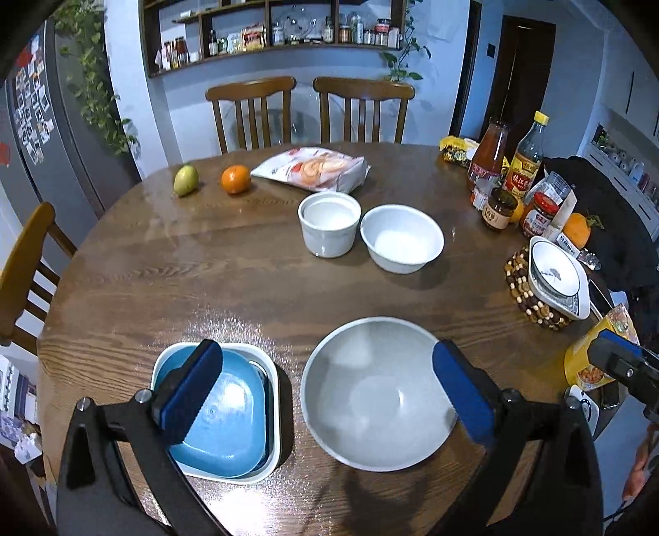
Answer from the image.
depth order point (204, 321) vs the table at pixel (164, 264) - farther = table at pixel (164, 264)
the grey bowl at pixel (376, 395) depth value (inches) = 9.2
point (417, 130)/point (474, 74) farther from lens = point (474, 74)
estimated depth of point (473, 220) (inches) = 17.2
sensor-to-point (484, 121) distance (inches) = 102.8
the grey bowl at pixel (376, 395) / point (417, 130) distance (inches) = 64.0
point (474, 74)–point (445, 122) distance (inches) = 79.7
